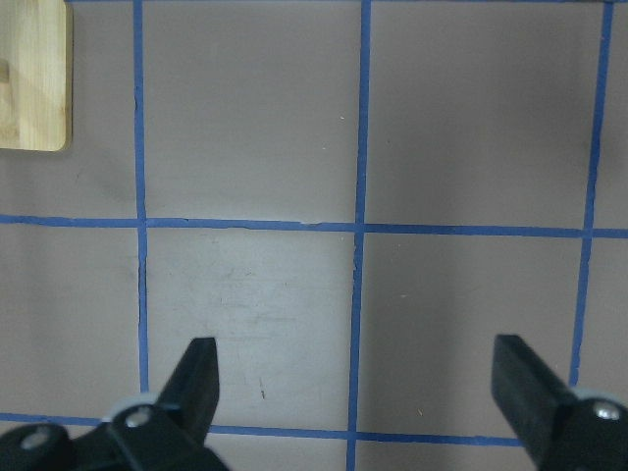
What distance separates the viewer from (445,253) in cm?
49.3

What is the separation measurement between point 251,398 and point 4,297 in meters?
0.31

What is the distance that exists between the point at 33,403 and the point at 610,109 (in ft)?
2.35

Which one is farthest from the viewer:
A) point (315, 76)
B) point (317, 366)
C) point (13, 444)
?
point (317, 366)

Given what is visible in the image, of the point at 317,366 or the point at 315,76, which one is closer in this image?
the point at 315,76

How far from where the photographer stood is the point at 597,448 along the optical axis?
85 mm

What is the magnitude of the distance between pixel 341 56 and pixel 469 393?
0.39m

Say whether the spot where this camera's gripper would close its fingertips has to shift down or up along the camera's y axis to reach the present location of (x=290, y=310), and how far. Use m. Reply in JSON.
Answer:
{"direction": "down", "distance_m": 0.047}

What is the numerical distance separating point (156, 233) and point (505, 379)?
44.3 cm

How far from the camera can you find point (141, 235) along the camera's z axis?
1.663ft

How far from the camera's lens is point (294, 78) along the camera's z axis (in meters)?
0.48

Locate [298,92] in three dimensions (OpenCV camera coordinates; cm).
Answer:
(-2.4, -14.7, 48.0)

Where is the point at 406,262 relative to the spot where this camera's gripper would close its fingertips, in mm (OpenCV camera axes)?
(80, -7, 337)

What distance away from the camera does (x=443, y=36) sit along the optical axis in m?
0.47

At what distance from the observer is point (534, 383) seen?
11.5cm

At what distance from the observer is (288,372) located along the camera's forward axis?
1.699ft

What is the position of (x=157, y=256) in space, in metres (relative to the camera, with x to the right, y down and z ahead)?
(-0.183, 0.026, 0.509)

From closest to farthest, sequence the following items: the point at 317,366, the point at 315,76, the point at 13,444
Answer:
the point at 13,444, the point at 315,76, the point at 317,366

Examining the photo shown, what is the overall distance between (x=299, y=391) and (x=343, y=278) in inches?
5.51

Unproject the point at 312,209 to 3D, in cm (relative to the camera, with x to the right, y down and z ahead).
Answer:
(-1.0, -2.6, 49.4)

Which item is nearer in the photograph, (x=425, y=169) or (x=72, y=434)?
(x=425, y=169)

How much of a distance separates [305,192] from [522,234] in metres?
0.23

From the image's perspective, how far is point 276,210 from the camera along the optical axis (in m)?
0.50

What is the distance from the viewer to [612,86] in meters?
0.46

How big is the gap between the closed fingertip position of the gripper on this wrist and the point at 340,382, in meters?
0.38

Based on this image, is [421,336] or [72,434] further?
[72,434]

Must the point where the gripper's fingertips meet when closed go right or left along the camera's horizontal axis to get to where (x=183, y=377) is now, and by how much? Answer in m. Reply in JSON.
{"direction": "left", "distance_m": 0.047}
